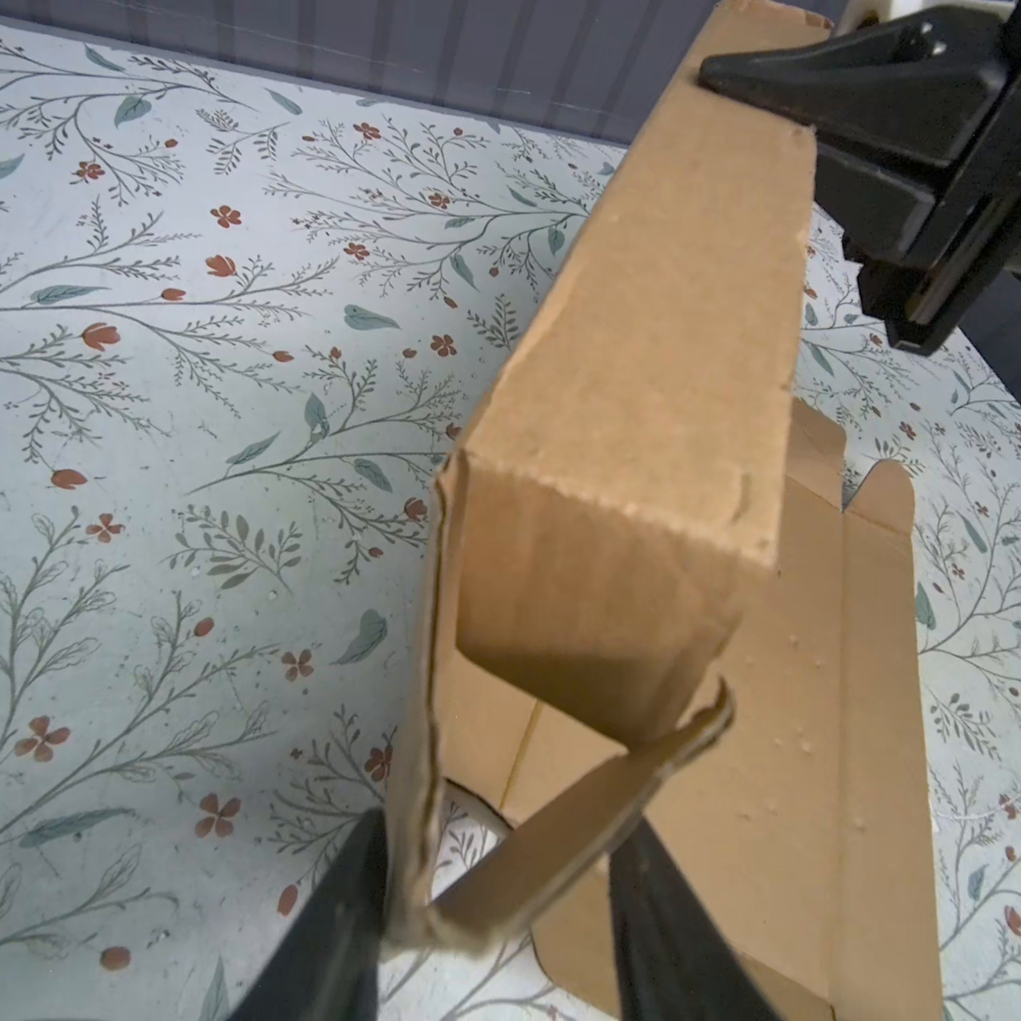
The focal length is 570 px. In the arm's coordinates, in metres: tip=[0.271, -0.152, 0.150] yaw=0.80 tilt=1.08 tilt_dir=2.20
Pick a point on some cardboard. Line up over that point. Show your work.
Cardboard: at (607, 487)
Spot straight below the gripper: (369, 886)
Gap right in the image ≈ 0.003 m
Gap up in the image ≈ 0.038 m
Image right, in the arm's axes = (cos(yaw), sin(yaw)) = (cos(0.80), sin(0.80)) = (0.697, 0.717)
Image up, in the arm's axes = (-sin(yaw), cos(yaw)) = (-0.717, 0.697)
Move = gap right * image right + gap up * image up = 0.003 * (0.697, 0.717) + 0.038 * (-0.717, 0.697) = (-0.025, 0.029) m
Goal = tip + move = (0.271, -0.152) + (-0.025, 0.029) = (0.246, -0.123) m
Distance to move = sqrt((-0.025)^2 + 0.029^2) = 0.038 m
Lined up before moving (within 0.02 m)? 0.038 >= 0.02, so no
